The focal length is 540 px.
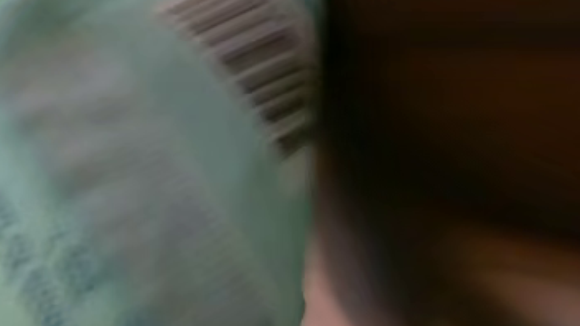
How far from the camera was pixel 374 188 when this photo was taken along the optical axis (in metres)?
0.082

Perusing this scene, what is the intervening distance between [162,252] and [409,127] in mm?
34

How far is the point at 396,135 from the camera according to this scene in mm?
72

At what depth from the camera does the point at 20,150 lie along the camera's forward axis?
0.181 ft

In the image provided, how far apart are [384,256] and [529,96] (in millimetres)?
41

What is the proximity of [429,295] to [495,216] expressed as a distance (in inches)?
0.89

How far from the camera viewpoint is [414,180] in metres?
0.073

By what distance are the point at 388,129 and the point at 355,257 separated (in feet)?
0.106

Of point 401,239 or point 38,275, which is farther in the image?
point 401,239

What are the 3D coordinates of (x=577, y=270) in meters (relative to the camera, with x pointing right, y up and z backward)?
(0.028, -0.011, -0.057)

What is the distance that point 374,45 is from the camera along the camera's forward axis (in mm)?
68

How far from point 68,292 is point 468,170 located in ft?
0.152

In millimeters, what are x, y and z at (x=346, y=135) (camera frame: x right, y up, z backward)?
(8, 4, -82)

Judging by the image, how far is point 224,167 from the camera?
6.5 cm

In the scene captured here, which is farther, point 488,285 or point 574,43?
point 488,285

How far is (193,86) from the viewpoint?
0.064 m

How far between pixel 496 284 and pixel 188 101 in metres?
0.043

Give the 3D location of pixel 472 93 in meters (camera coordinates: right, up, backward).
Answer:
(0.018, 0.007, -0.059)

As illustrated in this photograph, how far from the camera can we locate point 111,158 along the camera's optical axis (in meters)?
0.058

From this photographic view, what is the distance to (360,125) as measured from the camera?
3.08 inches

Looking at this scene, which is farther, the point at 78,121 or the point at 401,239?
the point at 401,239
